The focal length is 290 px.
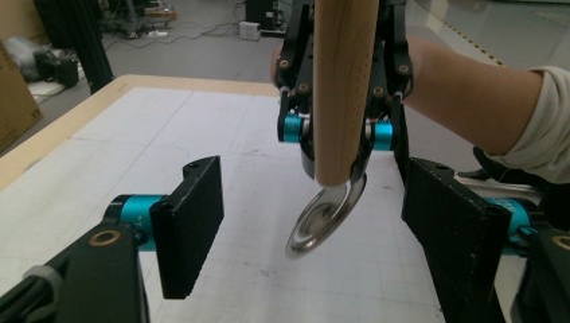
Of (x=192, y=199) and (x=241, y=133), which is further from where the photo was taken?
(x=241, y=133)

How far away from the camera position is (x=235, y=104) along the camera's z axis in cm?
55.6

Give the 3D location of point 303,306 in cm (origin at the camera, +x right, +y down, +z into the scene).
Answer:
(1.6, 13.0, 26.1)

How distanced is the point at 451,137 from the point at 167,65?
6.896ft

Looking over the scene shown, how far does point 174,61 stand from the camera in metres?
2.40

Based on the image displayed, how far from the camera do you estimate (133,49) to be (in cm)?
261.5

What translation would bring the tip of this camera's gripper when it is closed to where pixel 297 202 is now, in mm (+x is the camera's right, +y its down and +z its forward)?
(6, 43, 249)

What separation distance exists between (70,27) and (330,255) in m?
1.36

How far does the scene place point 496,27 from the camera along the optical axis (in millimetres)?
3276

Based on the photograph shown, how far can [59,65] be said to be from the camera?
1.93 meters

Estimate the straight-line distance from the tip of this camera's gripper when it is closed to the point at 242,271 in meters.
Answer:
0.21

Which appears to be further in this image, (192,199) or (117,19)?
(117,19)

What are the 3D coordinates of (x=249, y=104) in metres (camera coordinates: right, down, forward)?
(-0.069, -0.109, 0.558)

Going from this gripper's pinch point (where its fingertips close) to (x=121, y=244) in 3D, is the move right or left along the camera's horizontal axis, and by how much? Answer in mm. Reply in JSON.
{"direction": "left", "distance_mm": 45}

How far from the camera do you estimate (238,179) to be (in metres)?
0.39

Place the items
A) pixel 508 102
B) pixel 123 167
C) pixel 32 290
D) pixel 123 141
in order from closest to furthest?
pixel 32 290
pixel 508 102
pixel 123 167
pixel 123 141

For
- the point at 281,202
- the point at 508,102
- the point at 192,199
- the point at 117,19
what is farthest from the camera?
the point at 117,19

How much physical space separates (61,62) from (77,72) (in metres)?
0.11

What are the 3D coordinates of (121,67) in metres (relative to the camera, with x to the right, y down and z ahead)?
(-1.281, -0.732, 2.270)

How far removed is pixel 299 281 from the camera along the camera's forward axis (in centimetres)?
28.0

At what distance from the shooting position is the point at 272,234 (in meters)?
0.32

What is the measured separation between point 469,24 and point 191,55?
10.178ft

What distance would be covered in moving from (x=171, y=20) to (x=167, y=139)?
3.55m

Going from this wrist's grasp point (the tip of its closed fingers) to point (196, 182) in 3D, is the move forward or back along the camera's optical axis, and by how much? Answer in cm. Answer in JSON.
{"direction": "back", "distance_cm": 3.0}

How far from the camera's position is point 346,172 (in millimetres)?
144

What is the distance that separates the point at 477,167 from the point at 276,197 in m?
1.43
